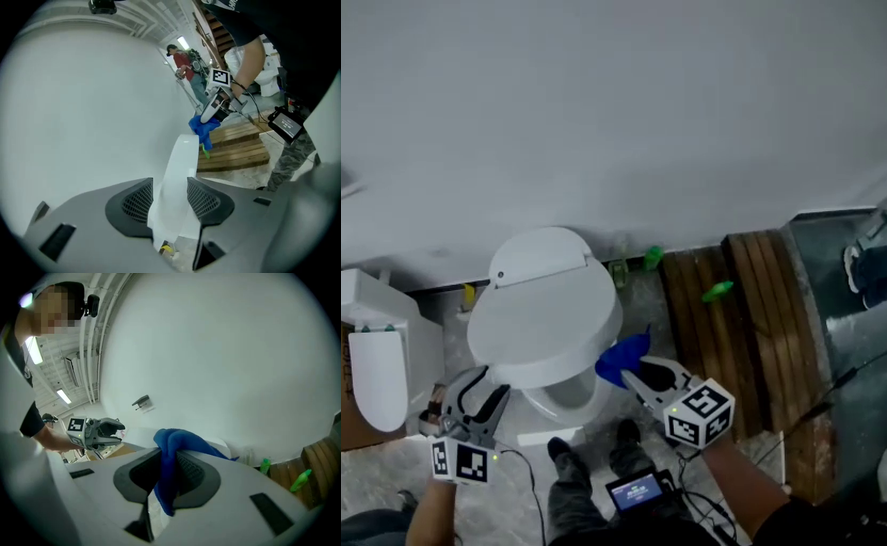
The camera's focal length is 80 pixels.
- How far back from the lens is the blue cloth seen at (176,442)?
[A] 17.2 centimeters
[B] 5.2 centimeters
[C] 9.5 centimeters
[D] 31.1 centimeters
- C
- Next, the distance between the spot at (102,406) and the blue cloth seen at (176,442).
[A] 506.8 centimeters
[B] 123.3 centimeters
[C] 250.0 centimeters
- A
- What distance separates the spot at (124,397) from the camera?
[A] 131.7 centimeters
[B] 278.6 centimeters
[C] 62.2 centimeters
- A
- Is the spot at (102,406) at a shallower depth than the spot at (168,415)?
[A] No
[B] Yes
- A
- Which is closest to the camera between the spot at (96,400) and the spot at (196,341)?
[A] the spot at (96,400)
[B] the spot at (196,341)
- B
